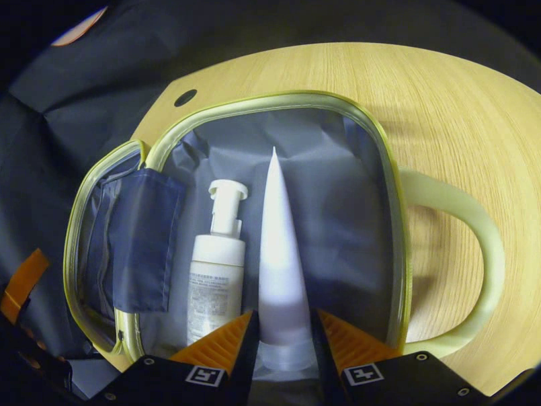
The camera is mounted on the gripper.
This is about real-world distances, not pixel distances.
Query: How far from the point at (313, 257) is the point at (226, 365)? No need to be exact.
Result: 5 in
Query: Let me know whether the point at (412, 135) is farther from the camera than 5.8 in. Yes or no?
Result: Yes
Query: what depth is the point at (443, 246) at
No need to be exact.
Result: 6 in
Query: What's the as-the-crow-flies distance from the point at (232, 78) to the point at (335, 90)? No need to be exact.
Result: 8 in
Query: the depth at the point at (342, 168)? No need to be exact.
Result: 8 in
